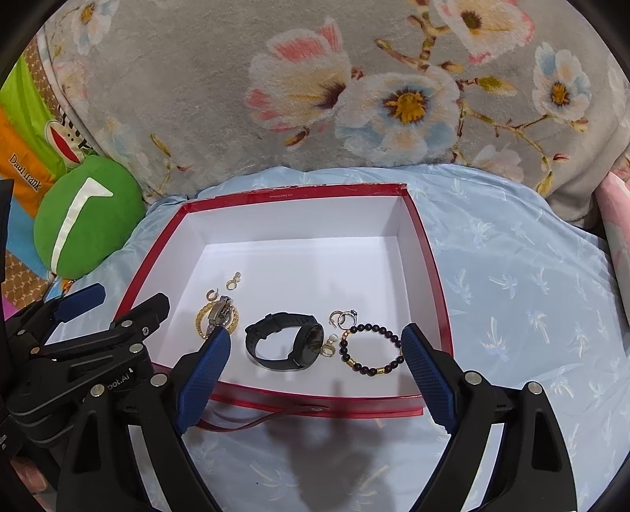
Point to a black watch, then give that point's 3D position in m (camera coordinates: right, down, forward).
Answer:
(284, 340), at (-0.036, 0.085, 0.263)

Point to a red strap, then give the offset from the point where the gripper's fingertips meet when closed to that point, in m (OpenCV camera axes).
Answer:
[256, 423], offset (-0.058, 0.115, 0.062)

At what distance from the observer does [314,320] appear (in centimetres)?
23.8

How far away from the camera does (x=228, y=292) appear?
1.048 ft

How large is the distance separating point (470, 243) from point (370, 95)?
0.892 ft

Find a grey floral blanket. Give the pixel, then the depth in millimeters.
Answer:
[236, 98], 318 millimeters

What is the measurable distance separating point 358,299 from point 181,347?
23.4 cm

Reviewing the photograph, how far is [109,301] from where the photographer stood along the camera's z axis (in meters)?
0.34

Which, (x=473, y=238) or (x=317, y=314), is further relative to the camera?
(x=473, y=238)

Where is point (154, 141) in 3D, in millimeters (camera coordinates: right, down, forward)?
(-341, -259, 379)

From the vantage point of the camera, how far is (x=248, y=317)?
0.951ft

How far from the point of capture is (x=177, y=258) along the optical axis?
1.055 feet

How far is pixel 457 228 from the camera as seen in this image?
1.067 feet

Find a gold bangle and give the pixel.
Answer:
(201, 315)

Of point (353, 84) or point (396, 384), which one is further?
point (353, 84)

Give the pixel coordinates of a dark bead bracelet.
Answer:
[372, 348]

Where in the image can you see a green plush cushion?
(86,220)

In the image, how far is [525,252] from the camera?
284 mm

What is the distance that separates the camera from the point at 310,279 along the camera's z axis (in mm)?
317

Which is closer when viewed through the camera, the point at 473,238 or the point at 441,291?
the point at 441,291

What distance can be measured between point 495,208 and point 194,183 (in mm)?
610

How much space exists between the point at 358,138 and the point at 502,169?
0.30 m

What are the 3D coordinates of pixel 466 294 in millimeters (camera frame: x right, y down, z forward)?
(194, 38, 271)
